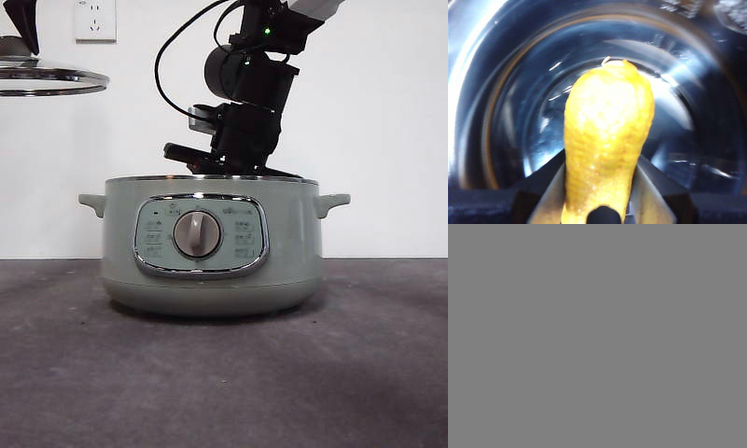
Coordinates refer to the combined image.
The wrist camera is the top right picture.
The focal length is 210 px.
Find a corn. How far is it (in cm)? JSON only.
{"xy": [607, 140], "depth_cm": 8.4}
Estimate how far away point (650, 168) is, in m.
0.100
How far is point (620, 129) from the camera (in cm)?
8.3
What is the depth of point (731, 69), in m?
0.140
